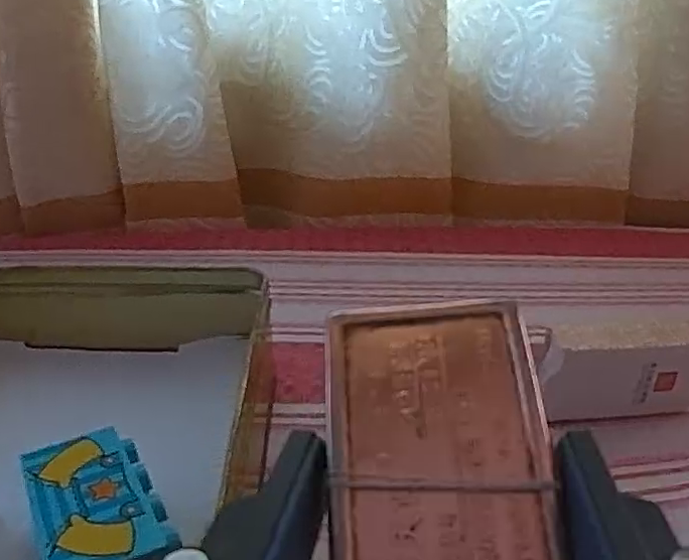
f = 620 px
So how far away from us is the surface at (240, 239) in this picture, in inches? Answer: Somewhere near 17.9 inches.
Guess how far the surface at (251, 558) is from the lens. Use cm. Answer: I'd estimate 8.2 centimeters.
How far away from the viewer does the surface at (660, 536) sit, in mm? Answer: Somewhere near 77 millimeters.
